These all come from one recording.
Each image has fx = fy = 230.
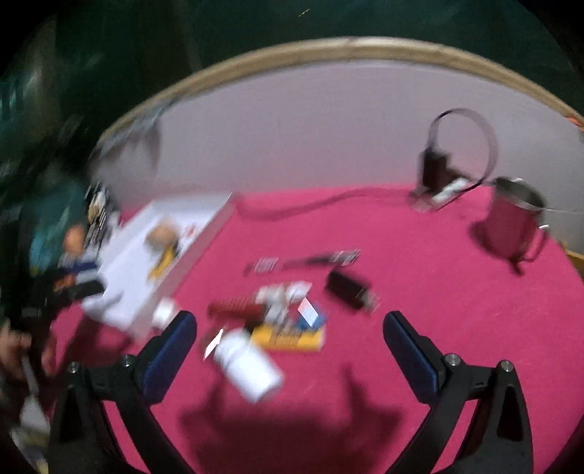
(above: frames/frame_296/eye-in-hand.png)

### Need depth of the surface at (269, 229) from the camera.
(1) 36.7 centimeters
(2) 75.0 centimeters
(1) 36.7 centimeters

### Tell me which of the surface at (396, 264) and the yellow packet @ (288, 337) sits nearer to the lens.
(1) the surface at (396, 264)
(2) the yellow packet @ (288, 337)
(2) the yellow packet @ (288, 337)

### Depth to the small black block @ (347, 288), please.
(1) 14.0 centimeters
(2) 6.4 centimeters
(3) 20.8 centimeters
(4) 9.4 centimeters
(3) 20.8 centimeters

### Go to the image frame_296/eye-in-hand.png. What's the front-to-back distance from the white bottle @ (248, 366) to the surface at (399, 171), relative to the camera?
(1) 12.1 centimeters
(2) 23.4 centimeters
(2) 23.4 centimeters

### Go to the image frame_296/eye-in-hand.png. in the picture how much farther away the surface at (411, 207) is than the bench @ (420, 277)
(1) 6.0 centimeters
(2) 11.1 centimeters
(2) 11.1 centimeters

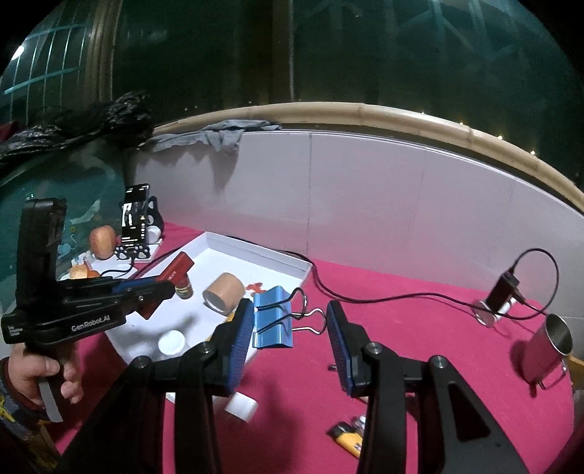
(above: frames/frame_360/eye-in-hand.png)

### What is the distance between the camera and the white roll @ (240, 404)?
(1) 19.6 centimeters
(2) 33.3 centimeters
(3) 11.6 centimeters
(1) 19.6 centimeters

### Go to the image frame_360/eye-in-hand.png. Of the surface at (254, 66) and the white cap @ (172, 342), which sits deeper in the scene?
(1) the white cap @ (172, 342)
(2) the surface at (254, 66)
(2) the surface at (254, 66)

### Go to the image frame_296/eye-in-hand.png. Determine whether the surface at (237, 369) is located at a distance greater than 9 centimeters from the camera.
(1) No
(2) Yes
(2) Yes

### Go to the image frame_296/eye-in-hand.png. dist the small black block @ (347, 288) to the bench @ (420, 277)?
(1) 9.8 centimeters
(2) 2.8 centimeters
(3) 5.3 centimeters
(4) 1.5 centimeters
(1) 9.8 centimeters

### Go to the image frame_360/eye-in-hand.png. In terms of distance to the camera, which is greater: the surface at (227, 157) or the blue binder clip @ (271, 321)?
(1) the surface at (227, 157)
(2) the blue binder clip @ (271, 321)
(1) the surface at (227, 157)

